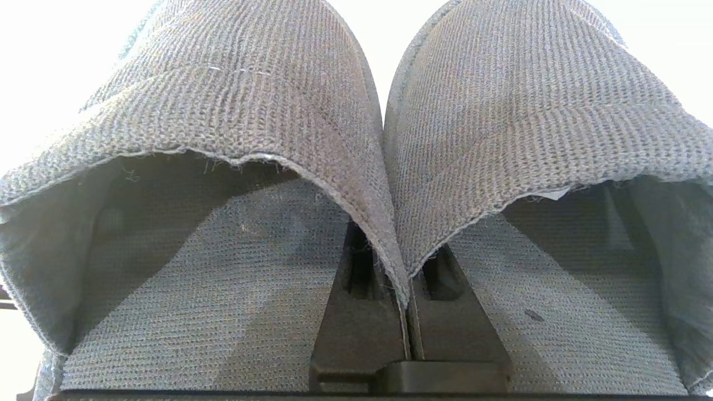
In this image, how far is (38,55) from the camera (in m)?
0.493

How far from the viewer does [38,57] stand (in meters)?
0.494

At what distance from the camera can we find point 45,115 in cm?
51.2
